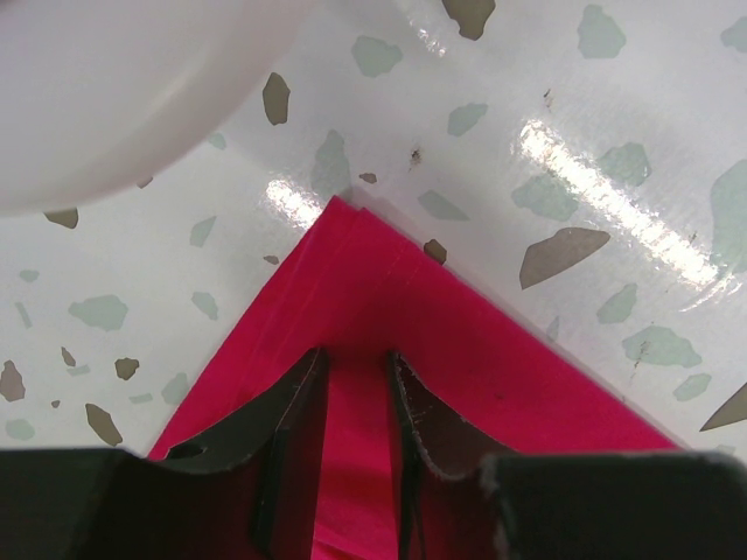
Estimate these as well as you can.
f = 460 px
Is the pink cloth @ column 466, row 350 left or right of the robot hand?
Right.
